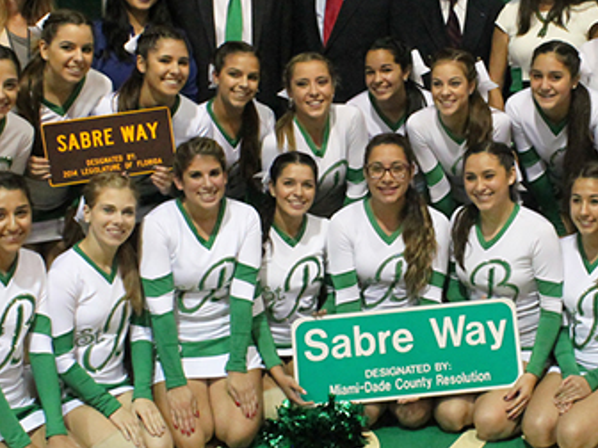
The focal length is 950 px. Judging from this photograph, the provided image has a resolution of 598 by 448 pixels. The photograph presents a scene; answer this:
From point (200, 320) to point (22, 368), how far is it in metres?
0.61

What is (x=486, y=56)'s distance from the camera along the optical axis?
416cm

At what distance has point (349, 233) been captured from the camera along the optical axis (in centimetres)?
355

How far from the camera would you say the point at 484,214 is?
3.46 meters

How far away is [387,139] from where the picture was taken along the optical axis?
11.2ft

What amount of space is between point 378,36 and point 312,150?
830 millimetres

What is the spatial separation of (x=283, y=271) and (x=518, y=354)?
0.91m

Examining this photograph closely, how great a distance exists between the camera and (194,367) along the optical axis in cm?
354

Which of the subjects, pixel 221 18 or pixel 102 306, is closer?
pixel 102 306

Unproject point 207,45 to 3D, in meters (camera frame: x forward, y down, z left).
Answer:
(4.13, -0.77, 0.39)

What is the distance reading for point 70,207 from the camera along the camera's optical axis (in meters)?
3.66

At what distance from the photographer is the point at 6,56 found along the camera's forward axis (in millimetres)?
3280

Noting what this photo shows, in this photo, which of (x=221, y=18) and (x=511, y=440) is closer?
(x=511, y=440)

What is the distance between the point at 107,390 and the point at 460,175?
5.00ft

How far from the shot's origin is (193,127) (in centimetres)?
368

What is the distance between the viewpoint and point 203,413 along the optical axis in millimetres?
3444

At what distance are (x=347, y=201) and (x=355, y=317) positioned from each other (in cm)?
55

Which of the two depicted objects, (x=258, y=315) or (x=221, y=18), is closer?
(x=258, y=315)

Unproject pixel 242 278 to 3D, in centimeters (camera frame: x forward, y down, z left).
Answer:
(347, 19, 19)

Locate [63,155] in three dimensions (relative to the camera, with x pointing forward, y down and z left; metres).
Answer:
(3.47, -0.24, 0.82)

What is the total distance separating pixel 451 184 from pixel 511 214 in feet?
1.36
